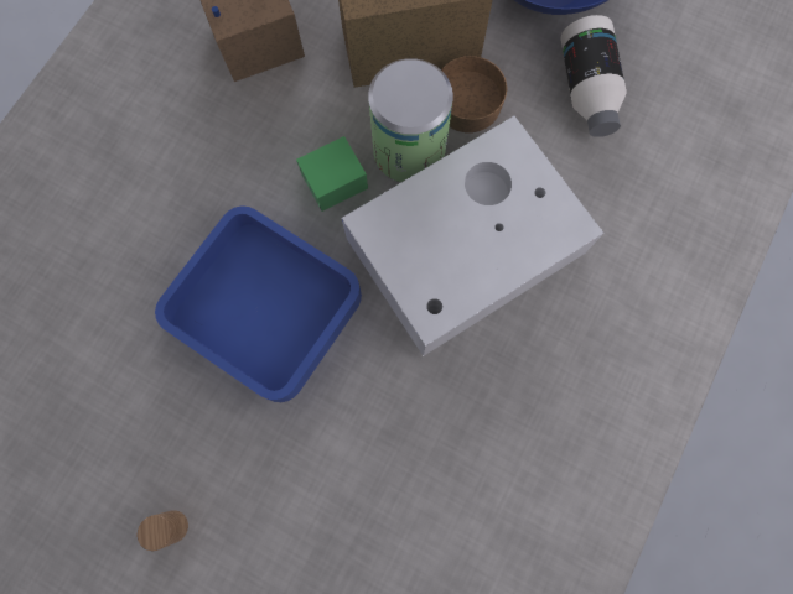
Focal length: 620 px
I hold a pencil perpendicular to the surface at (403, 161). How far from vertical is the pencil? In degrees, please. 90 deg
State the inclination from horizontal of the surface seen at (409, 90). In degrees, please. 0 deg
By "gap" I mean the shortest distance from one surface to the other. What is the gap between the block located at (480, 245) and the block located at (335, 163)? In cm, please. 3.5 cm
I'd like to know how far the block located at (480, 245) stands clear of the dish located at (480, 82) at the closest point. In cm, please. 2.4 cm
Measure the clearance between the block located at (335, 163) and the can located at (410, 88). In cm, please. 1.9 cm
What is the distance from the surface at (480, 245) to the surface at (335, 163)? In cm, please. 16.6 cm
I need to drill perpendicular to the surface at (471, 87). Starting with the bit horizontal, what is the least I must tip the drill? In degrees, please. 90 deg
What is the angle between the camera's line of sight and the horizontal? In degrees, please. 76 deg
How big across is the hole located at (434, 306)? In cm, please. 1.4 cm
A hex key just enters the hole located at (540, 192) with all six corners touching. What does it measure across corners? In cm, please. 1.0 cm
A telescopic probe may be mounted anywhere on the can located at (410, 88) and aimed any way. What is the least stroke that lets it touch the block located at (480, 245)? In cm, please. 1.0 cm
